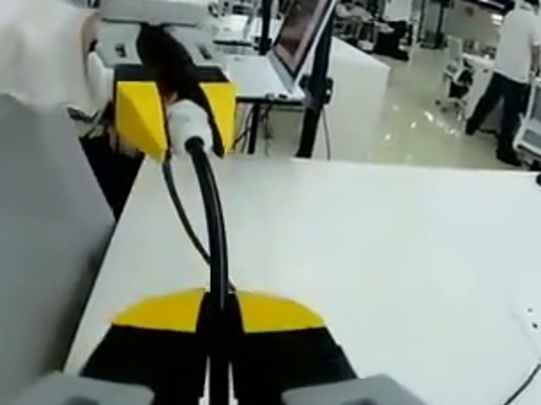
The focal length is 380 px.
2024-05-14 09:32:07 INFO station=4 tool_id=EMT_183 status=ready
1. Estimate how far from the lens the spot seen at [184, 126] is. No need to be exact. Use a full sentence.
The camera's distance to the spot seen at [184, 126] comes out to 17 cm.
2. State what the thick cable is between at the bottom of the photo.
The two gripper fingers
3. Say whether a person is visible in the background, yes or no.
Yes
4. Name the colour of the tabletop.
White
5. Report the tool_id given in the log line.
EMT_183
